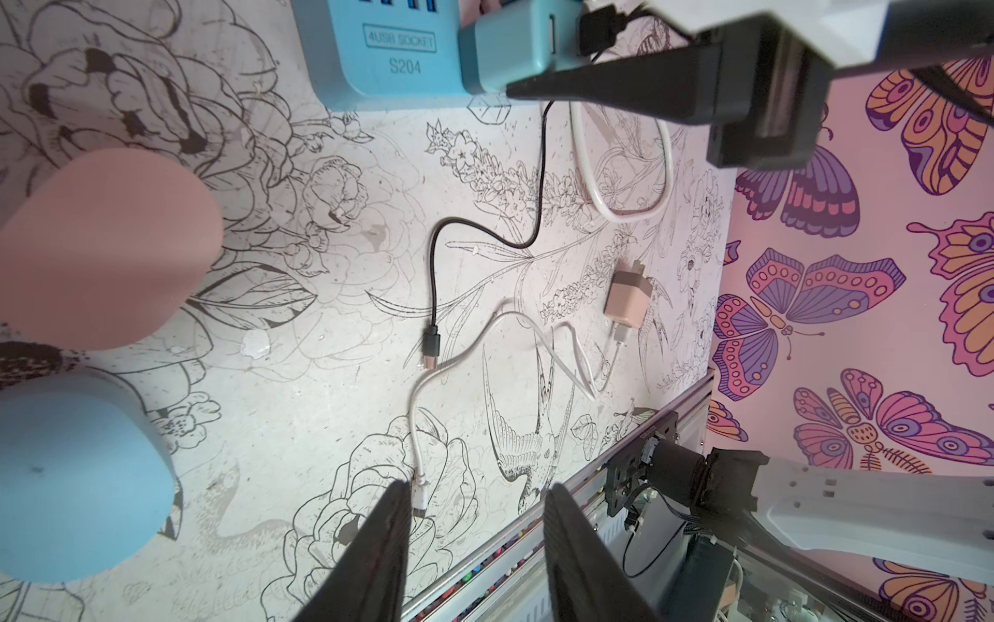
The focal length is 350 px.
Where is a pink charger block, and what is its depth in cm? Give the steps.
Position in the image: (626, 302)
Opposite edges: (621, 324), (639, 261)
Span in the image = sqrt((639 - 621)^2 + (324 - 261)^2) = 66 px
True span ≈ 6.8 cm
Distance from the camera = focal length * true span / span in the image = 350 * 6.8 / 66 = 36.1 cm
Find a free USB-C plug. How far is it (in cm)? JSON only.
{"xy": [431, 344], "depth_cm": 20.5}
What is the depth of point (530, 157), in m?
0.247
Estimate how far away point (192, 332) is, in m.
0.136
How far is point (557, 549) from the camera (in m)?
0.081
